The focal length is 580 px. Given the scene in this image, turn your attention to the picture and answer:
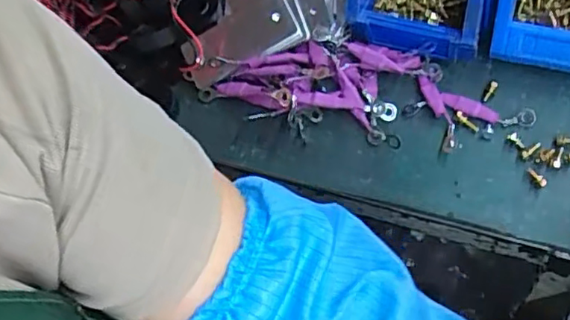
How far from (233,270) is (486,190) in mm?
208

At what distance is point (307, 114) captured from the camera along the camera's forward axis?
43.1cm

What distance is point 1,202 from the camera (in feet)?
0.623

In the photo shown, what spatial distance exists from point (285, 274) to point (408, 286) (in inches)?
2.60

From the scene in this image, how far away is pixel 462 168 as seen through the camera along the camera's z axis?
1.295ft

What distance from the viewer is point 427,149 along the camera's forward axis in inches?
15.87

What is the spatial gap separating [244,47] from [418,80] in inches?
5.82

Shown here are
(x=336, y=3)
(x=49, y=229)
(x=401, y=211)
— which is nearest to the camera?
(x=49, y=229)

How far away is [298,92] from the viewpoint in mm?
425

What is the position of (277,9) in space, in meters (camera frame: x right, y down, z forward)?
(-0.004, -0.116, 0.450)

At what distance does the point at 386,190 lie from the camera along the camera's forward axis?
1.314 feet

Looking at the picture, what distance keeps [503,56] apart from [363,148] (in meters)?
0.124

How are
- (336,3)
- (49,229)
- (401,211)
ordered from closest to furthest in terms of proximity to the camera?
1. (49,229)
2. (401,211)
3. (336,3)

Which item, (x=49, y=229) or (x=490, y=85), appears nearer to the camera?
(x=49, y=229)

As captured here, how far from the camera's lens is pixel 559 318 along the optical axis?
62.9cm

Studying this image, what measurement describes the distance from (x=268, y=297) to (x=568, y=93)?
27.5cm

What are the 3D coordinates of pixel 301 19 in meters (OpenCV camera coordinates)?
(0.015, -0.108, 0.447)

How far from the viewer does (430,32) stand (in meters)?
0.403

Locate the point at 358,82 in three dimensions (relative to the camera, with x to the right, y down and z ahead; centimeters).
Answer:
(5.6, -5.8, 42.8)

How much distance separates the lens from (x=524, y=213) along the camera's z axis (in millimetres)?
366

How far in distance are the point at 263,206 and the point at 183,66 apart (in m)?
0.222

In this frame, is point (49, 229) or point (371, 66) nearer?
point (49, 229)

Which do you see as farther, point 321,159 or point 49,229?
point 321,159
